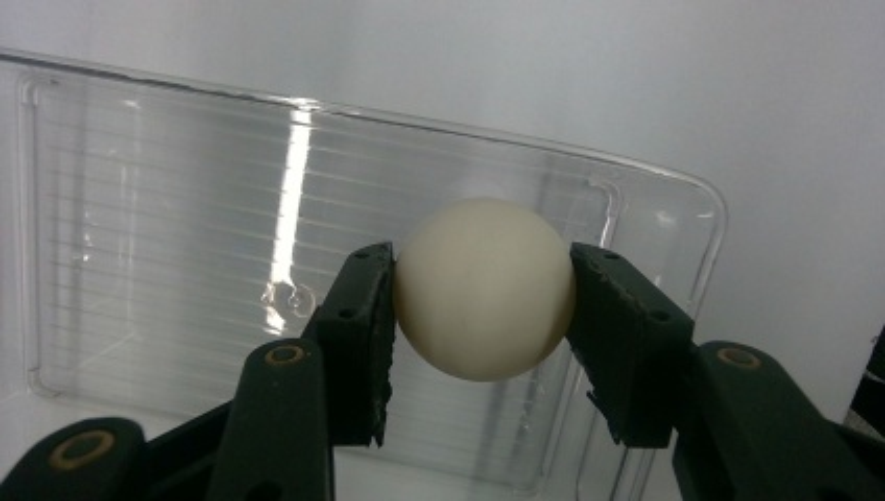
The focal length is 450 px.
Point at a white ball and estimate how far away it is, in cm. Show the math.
Location: (483, 276)
Opposite edges: (395, 290), (572, 290)
Span in pixels = 572 − 395 = 177 px
Physical span ≈ 3.4 cm
Distance from the camera = focal length × physical span ÷ span in pixels = 450 × 3.4 ÷ 177 = 8.6 cm
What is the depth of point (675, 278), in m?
0.201
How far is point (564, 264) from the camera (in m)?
0.088
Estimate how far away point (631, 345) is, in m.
0.067
